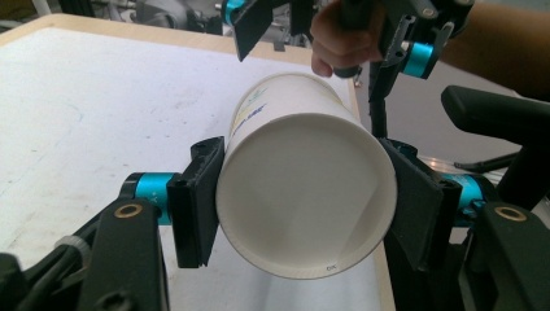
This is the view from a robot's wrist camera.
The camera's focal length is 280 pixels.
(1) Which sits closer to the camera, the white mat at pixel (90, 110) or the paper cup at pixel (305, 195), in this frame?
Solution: the paper cup
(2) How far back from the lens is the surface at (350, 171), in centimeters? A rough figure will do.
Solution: It's about 8 centimeters away.
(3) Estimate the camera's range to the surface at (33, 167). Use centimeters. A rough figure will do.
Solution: I'd say 25 centimeters.
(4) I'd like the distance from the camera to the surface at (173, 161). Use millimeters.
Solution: Estimated at 270 millimeters.
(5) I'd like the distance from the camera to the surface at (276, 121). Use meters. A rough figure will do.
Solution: Depth: 0.08 meters.
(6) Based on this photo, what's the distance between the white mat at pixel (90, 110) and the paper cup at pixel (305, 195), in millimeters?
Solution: About 322 millimeters.
